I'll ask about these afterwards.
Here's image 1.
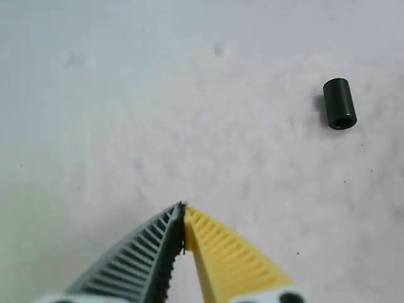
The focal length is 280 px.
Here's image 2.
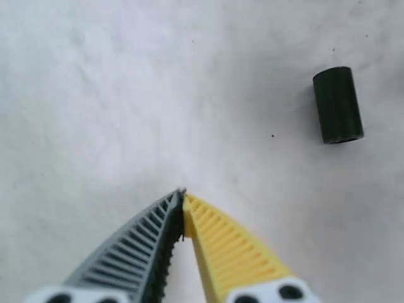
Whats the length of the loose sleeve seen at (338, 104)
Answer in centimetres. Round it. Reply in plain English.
Looks like 4 centimetres.
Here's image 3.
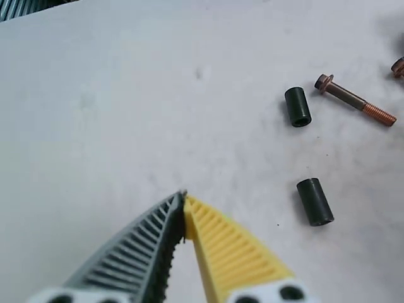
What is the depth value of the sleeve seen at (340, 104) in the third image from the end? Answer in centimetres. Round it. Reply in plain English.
Looks like 20 centimetres.
